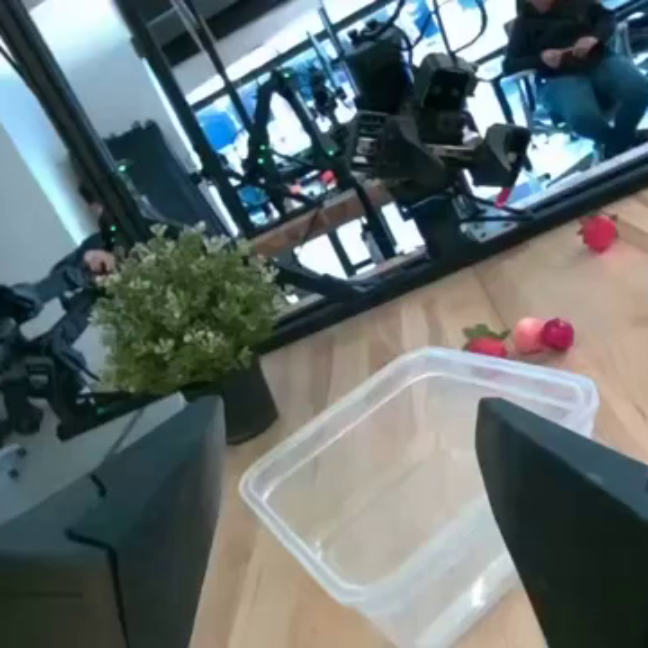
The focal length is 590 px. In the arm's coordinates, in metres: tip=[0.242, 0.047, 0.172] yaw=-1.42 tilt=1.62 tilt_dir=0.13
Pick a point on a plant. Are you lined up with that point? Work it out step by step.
Plant: at (188, 305)
Spot straight below the gripper: below the image
Error right in the image ≈ -0.143 m
Error up in the image ≈ 0.386 m
Image right, in the arm's axes = (cos(yaw), sin(yaw)) = (cos(-1.42), sin(-1.42)) = (0.150, -0.989)
Image up, in the arm's axes = (-sin(yaw), cos(yaw)) = (0.989, 0.150)
Move = error right · image right + error up · image up = -0.143 · (0.150, -0.989) + 0.386 · (0.989, 0.150) = (0.360, 0.199) m
Goal = tip + move = (0.242, 0.047) + (0.360, 0.199) = (0.602, 0.246) m
Distance to move = √(0.360² + 0.199²) = 0.411 m
Lined up (within 0.02 m)? 0.411 ≥ 0.02, so no
